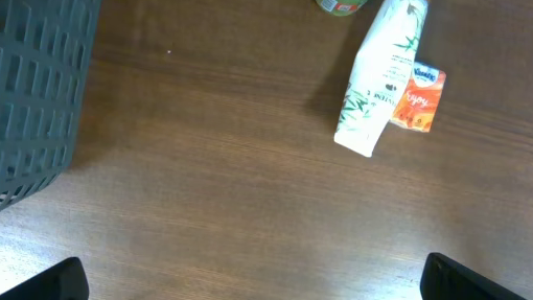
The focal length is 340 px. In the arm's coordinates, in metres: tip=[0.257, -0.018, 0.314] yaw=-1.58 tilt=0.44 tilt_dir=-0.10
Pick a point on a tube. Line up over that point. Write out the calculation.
Tube: pixel (387, 52)
Going straight down, the gripper lands at: (244, 176)
Error right in the image ≈ 0.161 m
Error up in the image ≈ 0.147 m
Image right, in the arm's axes = (cos(yaw), sin(yaw)) = (cos(-1.58), sin(-1.58)) = (-0.009, -1.000)
Image up, in the arm's axes = (-sin(yaw), cos(yaw)) = (1.000, -0.009)
Move = error right × image right + error up × image up = 0.161 × (-0.009, -1.000) + 0.147 × (1.000, -0.009) = (0.146, -0.162) m
Target = tip + move = (0.257, -0.018) + (0.146, -0.162) = (0.403, -0.180) m
Length of the move = √(0.146² + (-0.162)²) = 0.218 m
Lined up already (within 0.02 m)? 0.218 ≥ 0.02, so no
